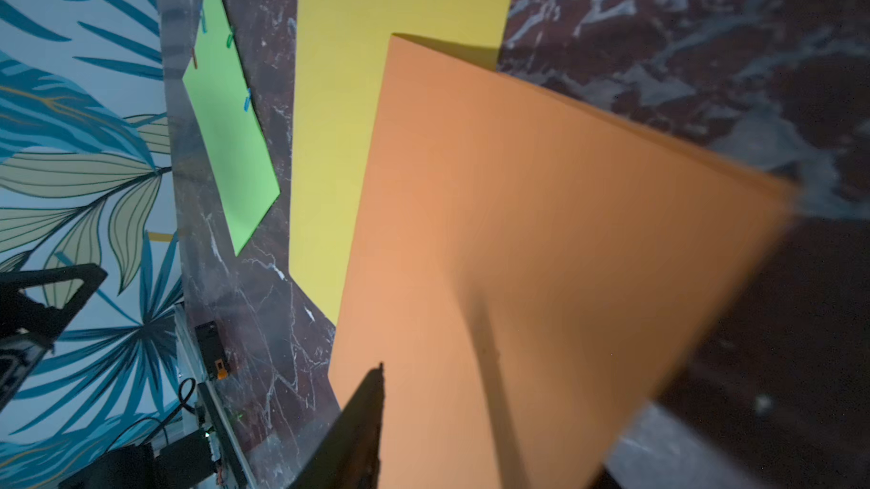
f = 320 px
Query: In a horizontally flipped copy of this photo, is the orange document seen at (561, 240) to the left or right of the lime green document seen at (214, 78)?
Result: Left
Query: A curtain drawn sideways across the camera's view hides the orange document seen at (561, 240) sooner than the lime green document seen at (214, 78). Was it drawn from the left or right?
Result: Right
